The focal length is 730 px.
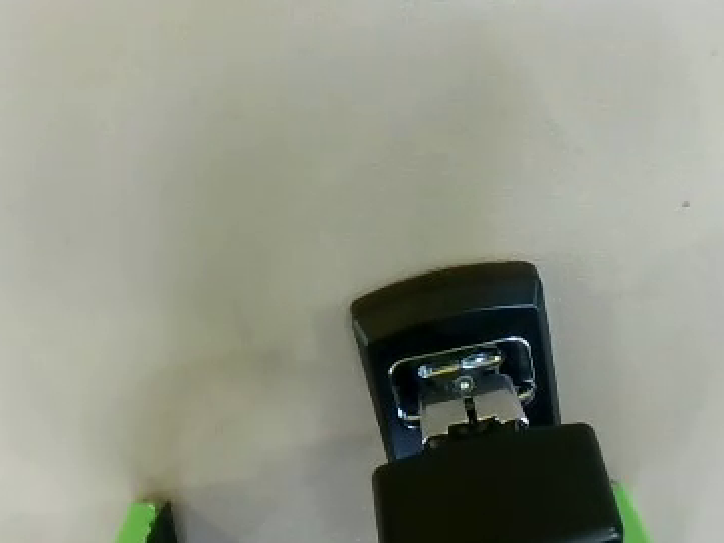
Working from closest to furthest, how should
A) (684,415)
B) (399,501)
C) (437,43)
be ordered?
(399,501) → (437,43) → (684,415)

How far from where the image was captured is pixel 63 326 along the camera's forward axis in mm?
130

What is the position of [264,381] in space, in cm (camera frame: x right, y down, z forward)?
(-1.8, 2.0, 13.3)

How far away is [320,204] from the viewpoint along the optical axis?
0.401ft

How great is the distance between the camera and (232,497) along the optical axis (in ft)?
0.46

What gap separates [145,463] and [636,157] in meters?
0.11

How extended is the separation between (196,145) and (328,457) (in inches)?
2.51

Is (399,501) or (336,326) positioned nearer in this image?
(399,501)

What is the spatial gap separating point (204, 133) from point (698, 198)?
8.7 centimetres

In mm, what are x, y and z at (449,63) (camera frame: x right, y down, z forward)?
(14, -34, 115)

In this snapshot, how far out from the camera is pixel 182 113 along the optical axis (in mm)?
118

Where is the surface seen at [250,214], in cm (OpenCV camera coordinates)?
(-1.9, -1.0, 12.3)

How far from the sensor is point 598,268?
0.12 m

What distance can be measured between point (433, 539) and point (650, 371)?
72mm

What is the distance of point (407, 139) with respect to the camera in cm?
11.9

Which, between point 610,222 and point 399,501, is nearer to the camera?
point 399,501

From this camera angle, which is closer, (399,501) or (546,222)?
(399,501)

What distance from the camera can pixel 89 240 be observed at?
0.408ft

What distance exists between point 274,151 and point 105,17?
0.04 metres

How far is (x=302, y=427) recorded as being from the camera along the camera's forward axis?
13.5 cm

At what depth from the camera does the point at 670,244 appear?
124 mm

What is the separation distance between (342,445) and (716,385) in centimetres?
7.5

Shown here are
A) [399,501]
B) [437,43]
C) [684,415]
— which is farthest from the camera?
[684,415]
